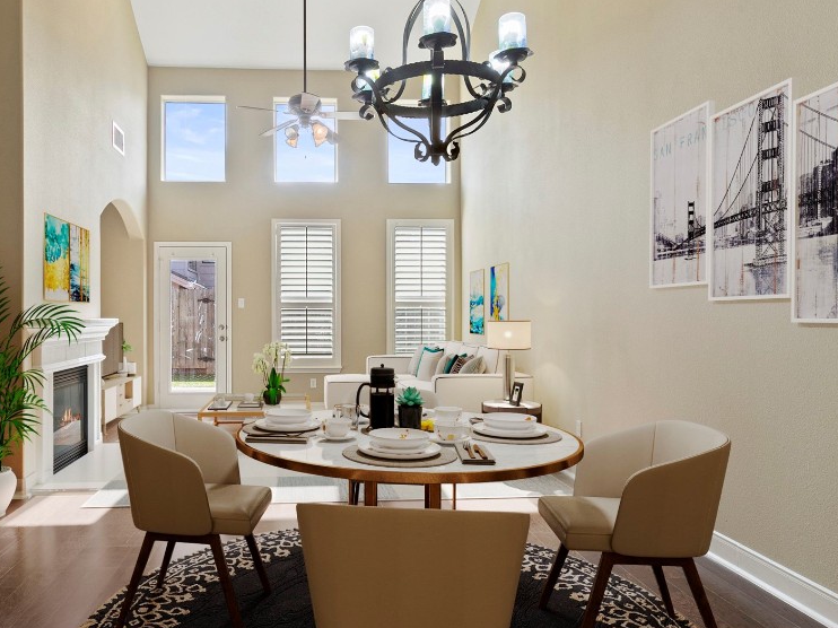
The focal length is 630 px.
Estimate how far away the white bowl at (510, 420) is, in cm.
241.4
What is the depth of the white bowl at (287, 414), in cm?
251.2
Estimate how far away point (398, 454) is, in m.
2.021
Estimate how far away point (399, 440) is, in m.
2.066
